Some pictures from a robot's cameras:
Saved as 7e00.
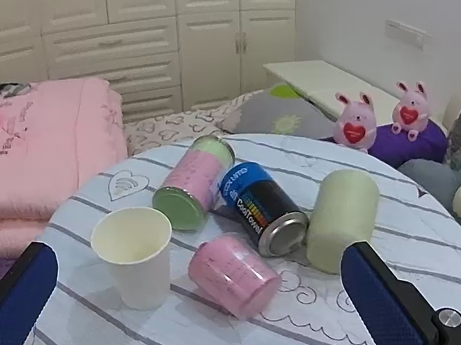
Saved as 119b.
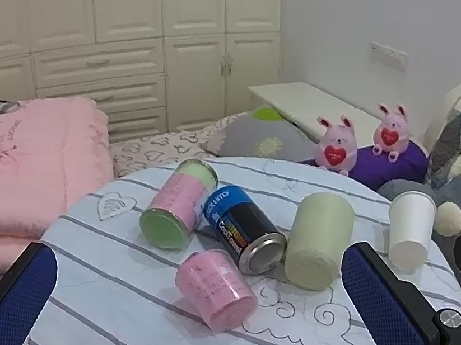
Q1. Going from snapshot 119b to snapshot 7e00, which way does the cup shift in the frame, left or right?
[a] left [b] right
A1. a

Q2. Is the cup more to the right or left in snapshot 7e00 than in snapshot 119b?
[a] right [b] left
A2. b

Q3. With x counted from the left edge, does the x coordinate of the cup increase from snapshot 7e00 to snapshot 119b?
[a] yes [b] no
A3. a

